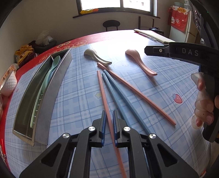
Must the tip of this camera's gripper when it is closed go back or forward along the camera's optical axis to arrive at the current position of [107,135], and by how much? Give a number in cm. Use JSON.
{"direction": "back", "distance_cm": 1.9}

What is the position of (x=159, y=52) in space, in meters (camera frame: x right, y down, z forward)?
(0.080, -0.060, 0.105)

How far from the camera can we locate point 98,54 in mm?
259

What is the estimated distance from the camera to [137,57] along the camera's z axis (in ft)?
0.69

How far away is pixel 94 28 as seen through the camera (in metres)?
0.95

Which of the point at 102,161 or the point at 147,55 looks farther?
the point at 147,55

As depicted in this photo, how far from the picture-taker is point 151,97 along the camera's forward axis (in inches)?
5.65

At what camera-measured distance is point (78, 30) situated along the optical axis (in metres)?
0.90

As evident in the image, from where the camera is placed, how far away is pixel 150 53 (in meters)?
0.12

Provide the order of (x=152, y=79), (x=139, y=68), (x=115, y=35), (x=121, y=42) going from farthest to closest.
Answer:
(x=115, y=35) > (x=121, y=42) > (x=139, y=68) > (x=152, y=79)

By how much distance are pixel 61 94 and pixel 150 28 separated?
1483 millimetres

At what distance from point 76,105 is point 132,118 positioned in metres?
0.10

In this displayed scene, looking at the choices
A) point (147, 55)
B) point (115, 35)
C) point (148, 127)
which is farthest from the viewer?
point (115, 35)

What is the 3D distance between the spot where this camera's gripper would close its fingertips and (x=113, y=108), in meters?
0.01

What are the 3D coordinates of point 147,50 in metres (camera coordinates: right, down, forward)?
(0.069, -0.073, 0.129)

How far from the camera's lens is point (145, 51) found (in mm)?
133

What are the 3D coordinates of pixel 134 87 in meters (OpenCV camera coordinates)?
(0.047, -0.007, 0.155)

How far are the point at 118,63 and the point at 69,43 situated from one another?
376mm

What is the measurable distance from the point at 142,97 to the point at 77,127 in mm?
122

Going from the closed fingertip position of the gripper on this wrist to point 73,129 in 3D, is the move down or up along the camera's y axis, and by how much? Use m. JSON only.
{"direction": "down", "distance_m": 0.027}

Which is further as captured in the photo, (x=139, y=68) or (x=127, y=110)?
(x=139, y=68)

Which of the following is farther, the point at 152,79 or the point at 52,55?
the point at 52,55

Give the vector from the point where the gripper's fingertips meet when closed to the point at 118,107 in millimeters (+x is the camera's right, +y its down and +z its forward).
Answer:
(17, -8, 3)

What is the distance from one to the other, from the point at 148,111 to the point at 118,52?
210 millimetres

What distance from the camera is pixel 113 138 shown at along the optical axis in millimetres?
106

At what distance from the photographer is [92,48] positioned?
0.975 ft

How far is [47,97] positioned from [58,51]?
1.149 feet
